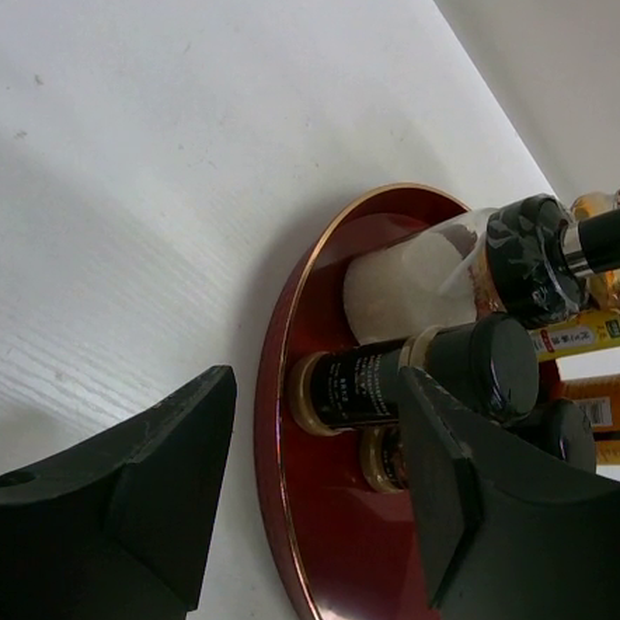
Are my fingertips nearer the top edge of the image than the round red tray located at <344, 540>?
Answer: yes
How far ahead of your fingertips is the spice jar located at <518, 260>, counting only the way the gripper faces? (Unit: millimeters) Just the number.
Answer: 79
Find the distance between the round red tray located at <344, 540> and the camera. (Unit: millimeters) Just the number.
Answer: 261
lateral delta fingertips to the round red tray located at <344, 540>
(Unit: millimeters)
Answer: 11 right
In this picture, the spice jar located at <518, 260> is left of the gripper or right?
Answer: right
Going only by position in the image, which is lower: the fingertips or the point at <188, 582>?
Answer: the point at <188, 582>
